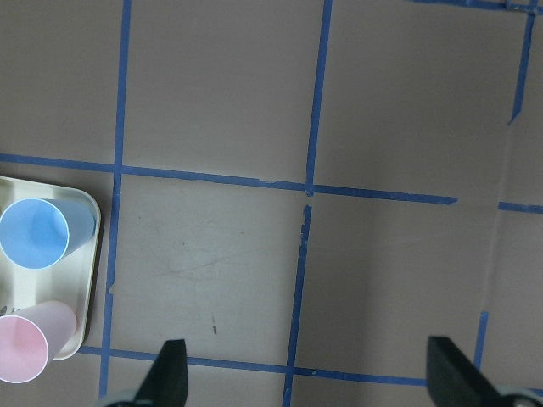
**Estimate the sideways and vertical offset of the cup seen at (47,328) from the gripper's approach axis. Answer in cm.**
left by 26.8 / down by 11.3

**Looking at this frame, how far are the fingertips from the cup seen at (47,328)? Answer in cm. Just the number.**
39.5

